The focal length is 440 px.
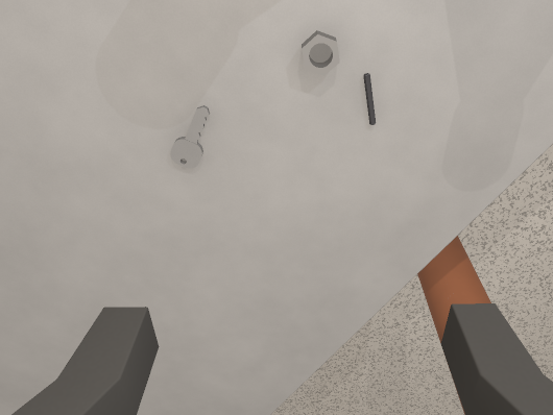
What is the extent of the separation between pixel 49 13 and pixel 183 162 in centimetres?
10.6

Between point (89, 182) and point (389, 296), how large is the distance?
9.41 inches

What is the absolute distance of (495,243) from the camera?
56.34 inches

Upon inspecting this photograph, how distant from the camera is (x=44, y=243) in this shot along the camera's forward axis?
0.332 m

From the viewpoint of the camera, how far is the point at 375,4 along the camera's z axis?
23.4 cm

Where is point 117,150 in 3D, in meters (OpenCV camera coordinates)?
(-0.102, -0.036, 0.288)

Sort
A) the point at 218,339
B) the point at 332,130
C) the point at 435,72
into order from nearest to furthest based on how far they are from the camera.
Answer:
1. the point at 435,72
2. the point at 332,130
3. the point at 218,339

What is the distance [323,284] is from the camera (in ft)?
1.127

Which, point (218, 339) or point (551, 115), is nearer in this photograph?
point (551, 115)

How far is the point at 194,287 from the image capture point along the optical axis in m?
0.350

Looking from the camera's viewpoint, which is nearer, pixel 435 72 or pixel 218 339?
pixel 435 72

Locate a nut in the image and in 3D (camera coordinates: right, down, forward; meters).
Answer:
(327, 64), at (0.028, -0.080, 0.244)

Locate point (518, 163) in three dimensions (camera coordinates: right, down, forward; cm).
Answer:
(15.8, -2.9, 27.9)

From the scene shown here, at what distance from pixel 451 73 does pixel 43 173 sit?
0.871ft

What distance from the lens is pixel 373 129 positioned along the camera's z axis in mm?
272

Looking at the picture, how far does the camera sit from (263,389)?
421 mm

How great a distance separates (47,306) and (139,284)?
84 mm

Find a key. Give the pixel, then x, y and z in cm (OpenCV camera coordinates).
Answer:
(190, 142), at (-5.3, -4.1, 27.8)

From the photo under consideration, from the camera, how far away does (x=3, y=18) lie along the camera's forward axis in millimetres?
247
